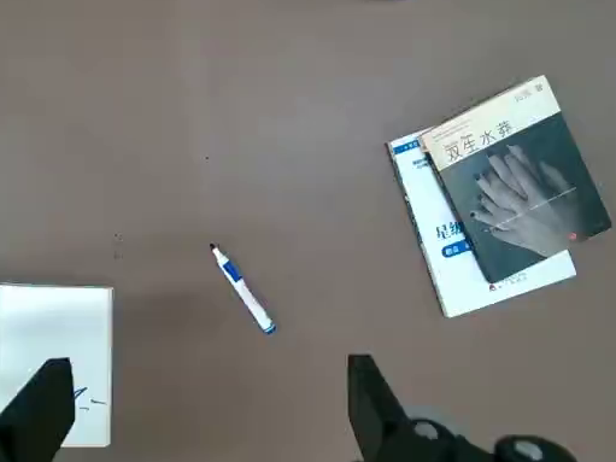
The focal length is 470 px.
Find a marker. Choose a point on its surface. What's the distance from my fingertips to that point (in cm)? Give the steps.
Where the fingertips would meet: pixel (214, 358), depth: about 15.6 cm
Marker: pixel (232, 272), depth: about 59.6 cm
Ahead = object depth - fingertip depth = 59.6 - 15.6 = 44.0 cm
Right of the fingertips: about -0.2 cm
Down from the fingertips: about 4.3 cm
Total distance = sqrt(ahead^2 + right^2 + down^2) = sqrt(44.0^2 + (-0.2)^2 + 4.3^2) = 44.2 cm
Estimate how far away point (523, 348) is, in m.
0.607
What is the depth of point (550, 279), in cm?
59.9
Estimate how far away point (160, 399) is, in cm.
61.2
